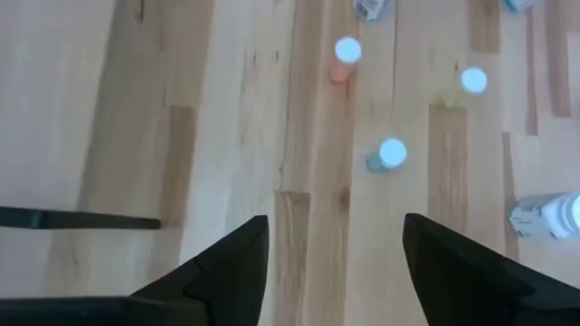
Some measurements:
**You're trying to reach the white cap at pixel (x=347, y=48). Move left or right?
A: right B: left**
A: right

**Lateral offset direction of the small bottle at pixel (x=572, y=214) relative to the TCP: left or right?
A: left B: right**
B: right

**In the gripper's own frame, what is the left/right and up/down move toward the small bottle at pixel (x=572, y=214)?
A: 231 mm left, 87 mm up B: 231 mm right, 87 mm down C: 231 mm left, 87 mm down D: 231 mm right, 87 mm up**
B: 231 mm right, 87 mm down

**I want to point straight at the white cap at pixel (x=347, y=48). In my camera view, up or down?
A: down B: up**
B: up

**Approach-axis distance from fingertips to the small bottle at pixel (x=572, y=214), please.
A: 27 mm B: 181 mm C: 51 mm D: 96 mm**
B: 181 mm

